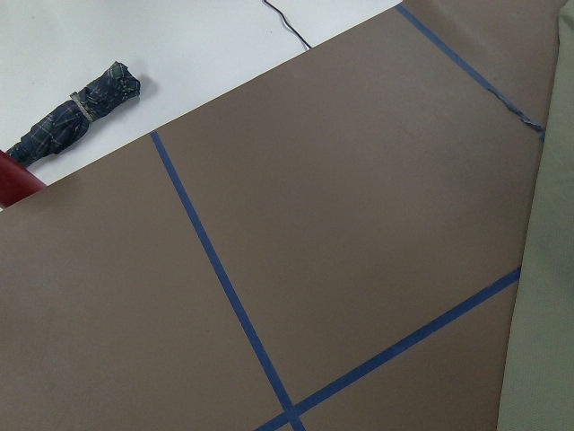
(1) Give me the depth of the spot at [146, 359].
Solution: 17 in.
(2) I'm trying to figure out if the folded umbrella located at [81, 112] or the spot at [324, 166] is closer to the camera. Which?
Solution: The spot at [324, 166].
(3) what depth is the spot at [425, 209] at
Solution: 18 in.
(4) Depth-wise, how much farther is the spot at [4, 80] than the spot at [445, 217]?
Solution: 14 in.
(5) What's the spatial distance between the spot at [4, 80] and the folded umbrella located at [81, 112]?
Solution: 10 in.
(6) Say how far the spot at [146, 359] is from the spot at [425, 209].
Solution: 14 in.
